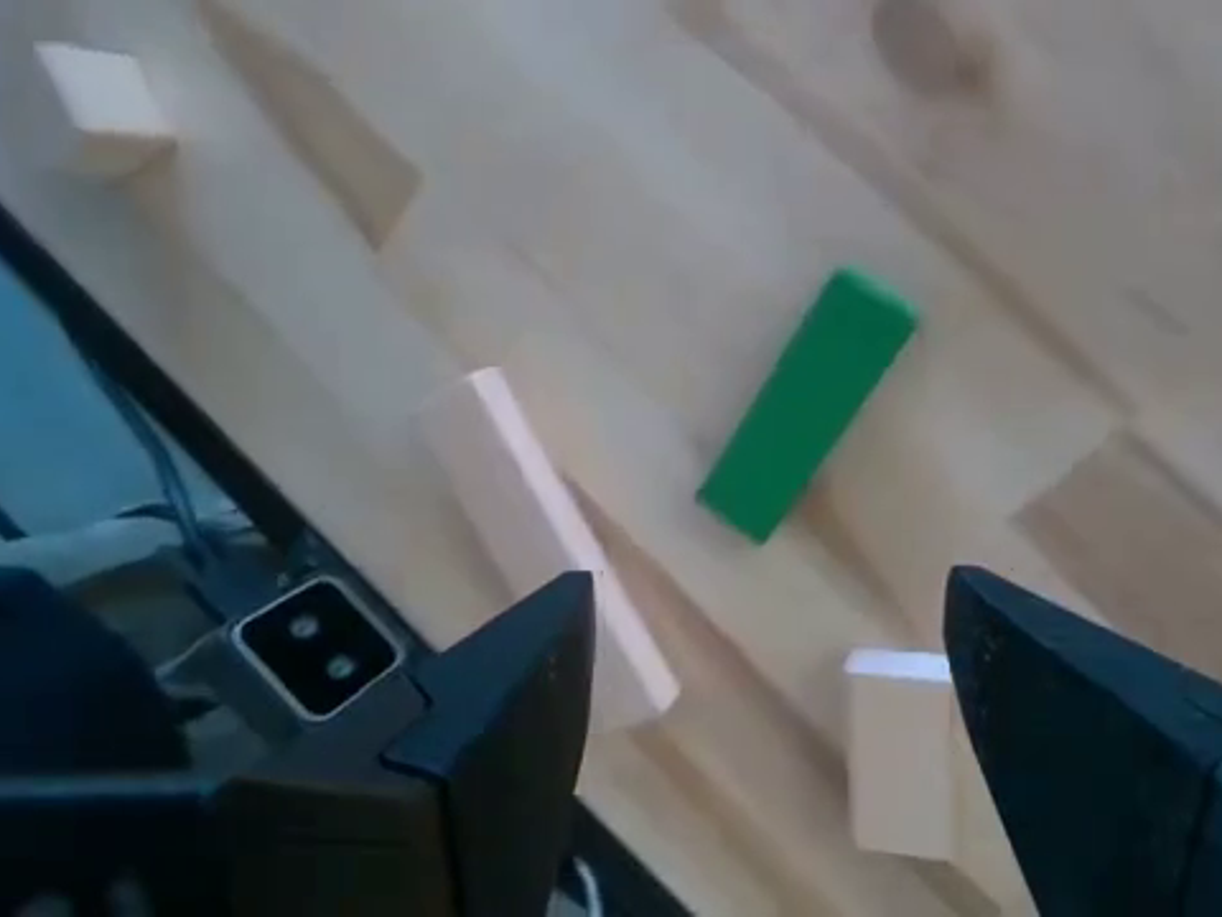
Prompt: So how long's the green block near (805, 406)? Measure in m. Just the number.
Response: 0.076

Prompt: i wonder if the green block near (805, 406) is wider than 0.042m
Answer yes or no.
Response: No

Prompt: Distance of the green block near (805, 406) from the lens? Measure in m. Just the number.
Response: 0.216

